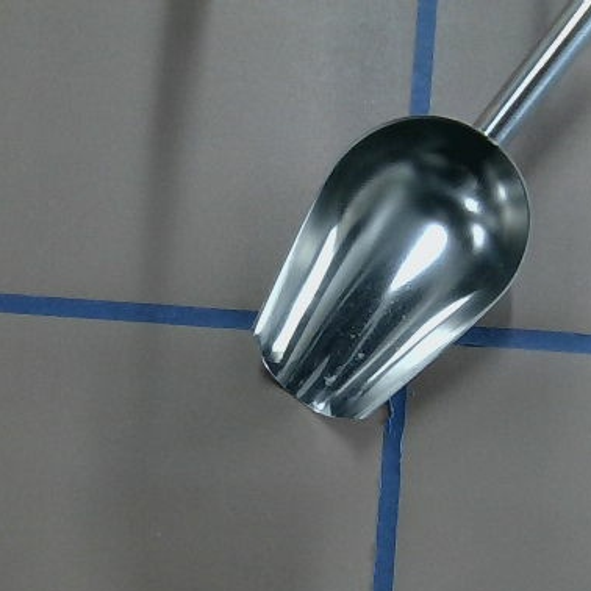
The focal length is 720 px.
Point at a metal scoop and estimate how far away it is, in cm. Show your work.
Pixel: (408, 246)
Endpoints: (353, 149), (527, 236)
Size in pixels = sqrt((527 - 353)**2 + (236 - 149)**2) = 195 px
True size ~ 8.9 cm
Depth = focal length * true size / size in pixels = 720 * 8.9 / 195 = 32.9 cm
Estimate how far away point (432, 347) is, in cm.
33.4
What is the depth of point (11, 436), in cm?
37.0
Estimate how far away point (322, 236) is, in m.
0.341
